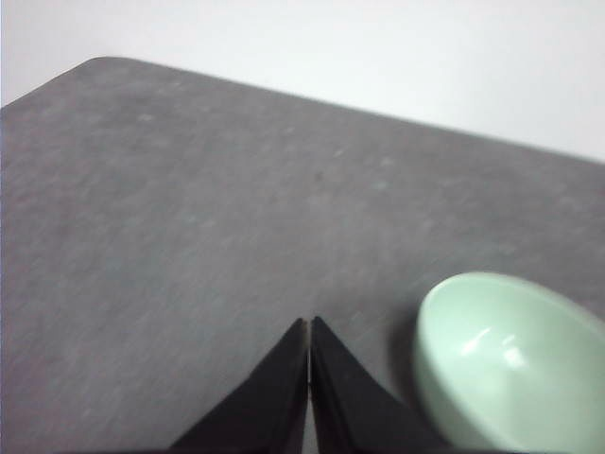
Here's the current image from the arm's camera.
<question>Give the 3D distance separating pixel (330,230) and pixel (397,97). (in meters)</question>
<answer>Roughly 0.408 m.</answer>
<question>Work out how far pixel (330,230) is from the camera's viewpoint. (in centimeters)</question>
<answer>That's 40.4 cm.</answer>
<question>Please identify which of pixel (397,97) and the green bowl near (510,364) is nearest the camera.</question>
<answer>Should be the green bowl near (510,364).</answer>
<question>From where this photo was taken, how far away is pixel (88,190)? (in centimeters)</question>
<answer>I'd estimate 37.1 cm.</answer>
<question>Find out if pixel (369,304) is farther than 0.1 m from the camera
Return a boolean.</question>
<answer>True</answer>
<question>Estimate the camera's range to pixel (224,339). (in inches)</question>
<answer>Around 10.7 in.</answer>
